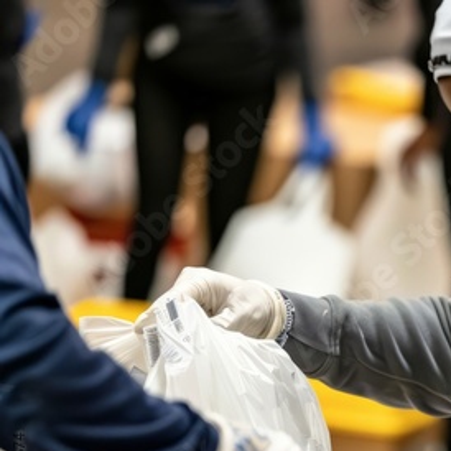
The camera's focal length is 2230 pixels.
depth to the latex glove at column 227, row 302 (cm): 259.7
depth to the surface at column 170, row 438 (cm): 212.6
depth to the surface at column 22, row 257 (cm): 212.6
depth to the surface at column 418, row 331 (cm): 266.5
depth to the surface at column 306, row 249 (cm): 474.8
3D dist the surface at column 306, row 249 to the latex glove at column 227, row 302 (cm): 215.4
